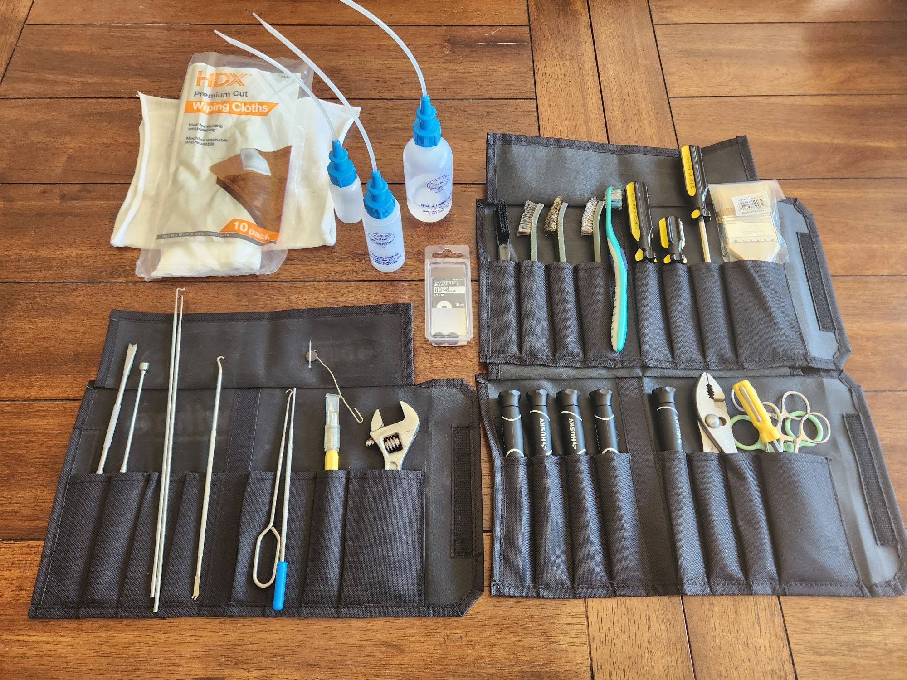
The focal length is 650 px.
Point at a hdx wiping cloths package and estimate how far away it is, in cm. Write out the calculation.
Location: (230, 172)
Edge pixels: (145, 277), (308, 74)
Size in the image = sqrt((308 - 145)^2 + (277 - 74)^2) = 260 px
Actual size ≈ 28.3 cm
Depth = focal length * actual size / size in the image = 650 * 28.3 / 260 = 70.8 cm
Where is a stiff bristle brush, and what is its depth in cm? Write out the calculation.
Location: (614, 254)
Edge pixels: (605, 190), (621, 348)
Size in the image = sqrt((621 - 605)^2 + (348 - 190)^2) = 159 px
Actual size ≈ 15.9 cm
Depth = focal length * actual size / size in the image = 650 * 15.9 / 159 = 65.0 cm
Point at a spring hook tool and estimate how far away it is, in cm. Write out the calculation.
Location: (166, 454)
Edge pixels: (155, 612), (179, 288)
Size in the image = sqrt((179 - 155)^2 + (612 - 288)^2) = 325 px
Actual size ≈ 30.1 cm
Depth = focal length * actual size / size in the image = 650 * 30.1 / 325 = 60.2 cm
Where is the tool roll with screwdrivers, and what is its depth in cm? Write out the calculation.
Location: (250, 458)
Edge pixels: (58, 494), (479, 458)
Size in the image = sqrt((479 - 58)^2 + (494 - 458)^2) = 423 px
Actual size ≈ 37.9 cm
Depth = focal length * actual size / size in the image = 650 * 37.9 / 423 = 58.2 cm
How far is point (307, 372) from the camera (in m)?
0.63
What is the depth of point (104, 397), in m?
0.61
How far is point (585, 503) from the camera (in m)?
0.57
